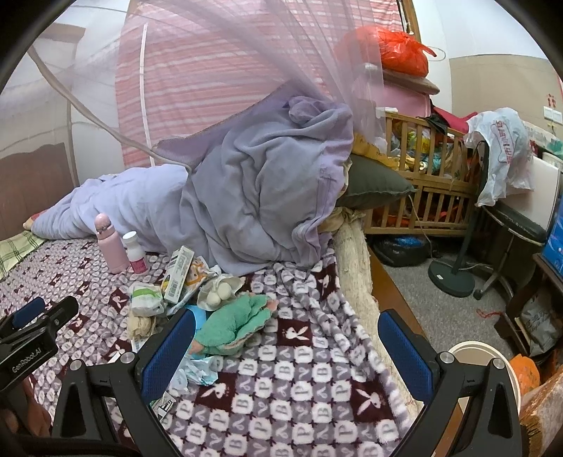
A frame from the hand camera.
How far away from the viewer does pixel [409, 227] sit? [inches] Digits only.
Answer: 40.9
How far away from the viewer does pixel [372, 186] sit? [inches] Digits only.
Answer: 15.5
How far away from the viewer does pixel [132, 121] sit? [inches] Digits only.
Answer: 11.3
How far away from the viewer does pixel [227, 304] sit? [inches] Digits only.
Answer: 11.5
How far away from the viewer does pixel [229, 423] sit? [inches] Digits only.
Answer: 7.1
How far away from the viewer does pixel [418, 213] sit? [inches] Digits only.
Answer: 39.6
